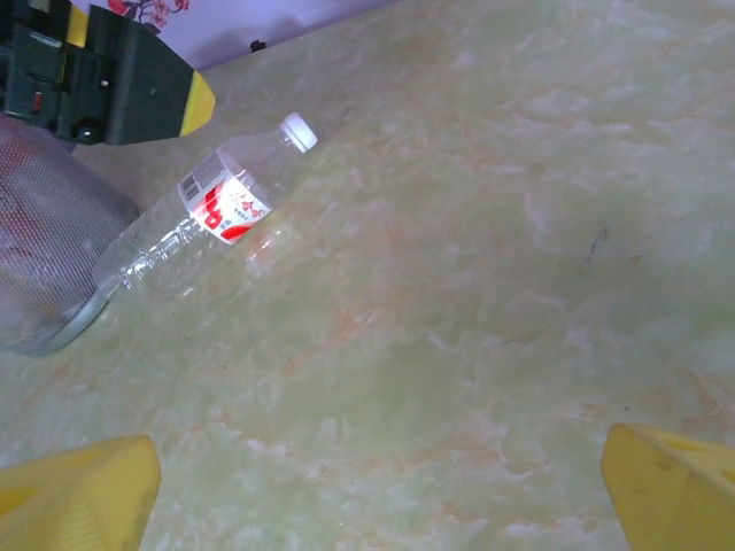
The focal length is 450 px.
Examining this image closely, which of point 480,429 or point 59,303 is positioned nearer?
point 480,429

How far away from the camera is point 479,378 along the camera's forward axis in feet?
0.836

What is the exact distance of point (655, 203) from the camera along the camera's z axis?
0.826 ft

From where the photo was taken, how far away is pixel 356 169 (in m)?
0.378

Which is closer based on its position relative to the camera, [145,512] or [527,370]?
[145,512]

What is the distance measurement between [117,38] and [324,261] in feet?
0.625

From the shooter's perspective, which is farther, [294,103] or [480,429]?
[294,103]

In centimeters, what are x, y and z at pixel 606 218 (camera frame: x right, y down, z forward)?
(13.9, -3.4, 26.1)

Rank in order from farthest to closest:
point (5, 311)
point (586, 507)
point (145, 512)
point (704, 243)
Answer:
point (5, 311)
point (704, 243)
point (586, 507)
point (145, 512)

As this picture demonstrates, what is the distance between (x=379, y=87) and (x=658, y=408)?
33.8cm

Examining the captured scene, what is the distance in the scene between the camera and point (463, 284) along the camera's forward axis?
11.25 inches

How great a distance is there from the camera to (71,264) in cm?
44.4

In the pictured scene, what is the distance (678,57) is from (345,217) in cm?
24.9

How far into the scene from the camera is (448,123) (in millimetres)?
353

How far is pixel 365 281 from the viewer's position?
322 mm

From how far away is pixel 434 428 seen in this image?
254 mm

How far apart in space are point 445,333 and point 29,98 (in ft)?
0.822

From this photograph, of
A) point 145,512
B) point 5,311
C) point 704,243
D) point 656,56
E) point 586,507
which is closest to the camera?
point 145,512

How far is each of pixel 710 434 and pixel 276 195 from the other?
332 mm

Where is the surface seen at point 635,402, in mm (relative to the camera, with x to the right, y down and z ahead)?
(129, 61, 215)

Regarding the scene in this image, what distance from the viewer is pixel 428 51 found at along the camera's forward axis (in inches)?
15.89

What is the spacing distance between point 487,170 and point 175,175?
1.225 feet

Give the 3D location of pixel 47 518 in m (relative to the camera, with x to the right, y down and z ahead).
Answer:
(-0.046, 0.035, 0.063)
